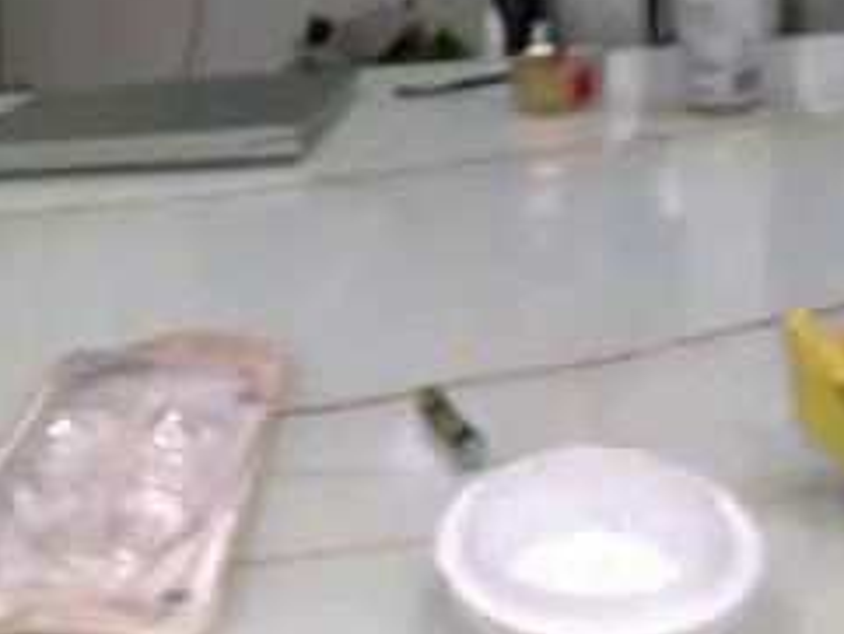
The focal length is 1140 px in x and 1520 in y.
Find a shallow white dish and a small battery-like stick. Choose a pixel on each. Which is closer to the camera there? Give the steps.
Shallow white dish: at (597, 562), depth ≈ 34.3 cm
Small battery-like stick: at (467, 446), depth ≈ 40.9 cm
Compare the depths: 34.3 < 40.9
Closer: shallow white dish
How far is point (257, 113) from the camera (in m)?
0.817
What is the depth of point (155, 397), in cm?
48.3
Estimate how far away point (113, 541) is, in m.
0.394
